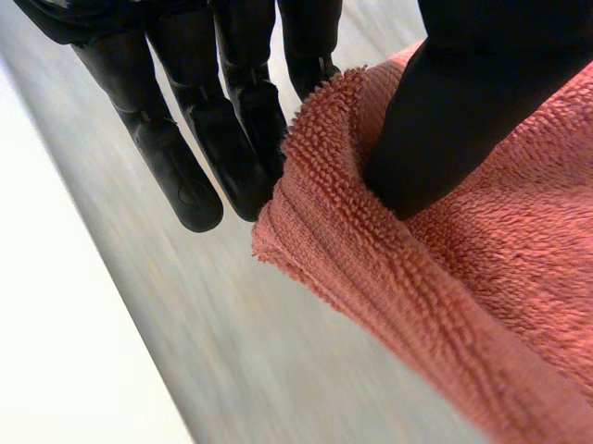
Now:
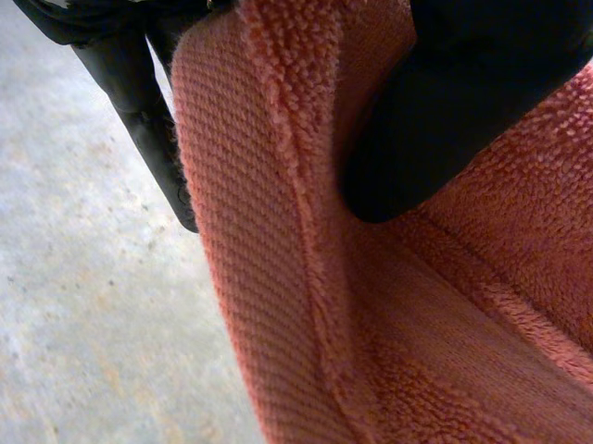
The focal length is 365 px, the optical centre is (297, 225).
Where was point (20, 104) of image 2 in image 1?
out of view
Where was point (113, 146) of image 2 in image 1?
out of view
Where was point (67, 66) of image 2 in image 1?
out of view
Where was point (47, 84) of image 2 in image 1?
out of view
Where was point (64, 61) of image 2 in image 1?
out of view
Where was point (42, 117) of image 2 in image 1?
out of view
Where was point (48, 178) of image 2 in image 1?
out of view
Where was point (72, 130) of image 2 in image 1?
out of view
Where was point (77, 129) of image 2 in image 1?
out of view
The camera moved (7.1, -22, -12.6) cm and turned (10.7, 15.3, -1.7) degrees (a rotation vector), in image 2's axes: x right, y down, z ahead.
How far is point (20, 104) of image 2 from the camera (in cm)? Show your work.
In image 1: out of view, so can't triangulate
Depth by eye ≈ 81.2 cm
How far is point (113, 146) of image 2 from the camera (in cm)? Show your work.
In image 1: out of view, so can't triangulate
Depth by eye ≈ 81.2 cm
